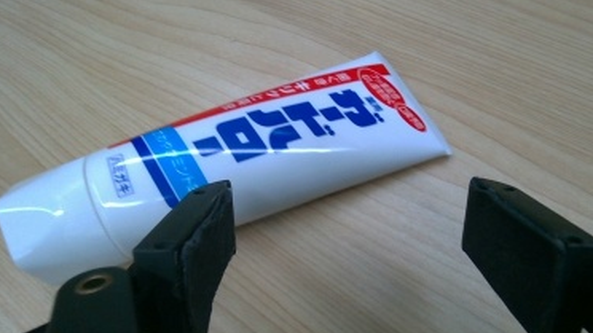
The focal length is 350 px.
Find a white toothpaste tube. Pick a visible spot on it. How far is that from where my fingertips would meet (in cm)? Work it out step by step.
Where the fingertips would meet: at (348, 195), depth ≈ 11.2 cm
White toothpaste tube: at (335, 129), depth ≈ 13.4 cm
Ahead = object depth - fingertip depth = 13.4 - 11.2 = 2.2 cm
Right of the fingertips ≈ -0.3 cm
Down from the fingertips ≈ -2.4 cm
Straight-line distance = sqrt(ahead^2 + right^2 + down^2) = sqrt(2.2^2 + (-0.3)^2 + (-2.4)^2) = 3.3 cm
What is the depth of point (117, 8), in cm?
19.8
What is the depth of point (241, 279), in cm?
13.2
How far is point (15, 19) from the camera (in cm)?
19.5
